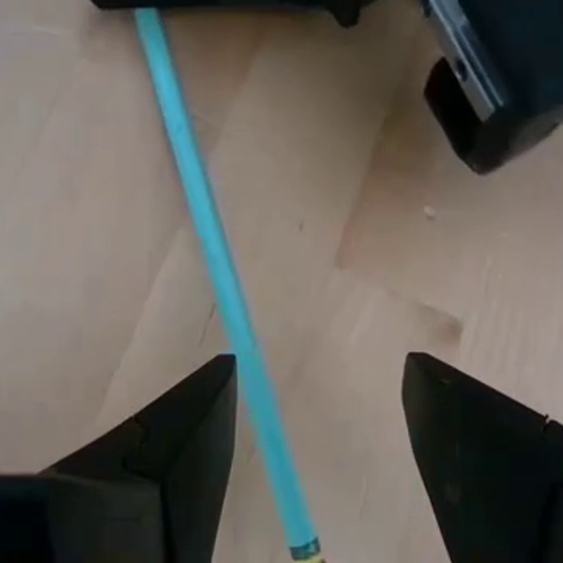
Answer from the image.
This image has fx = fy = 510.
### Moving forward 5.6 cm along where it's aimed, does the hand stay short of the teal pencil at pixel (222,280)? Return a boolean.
false

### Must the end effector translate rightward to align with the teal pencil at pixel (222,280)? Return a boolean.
false

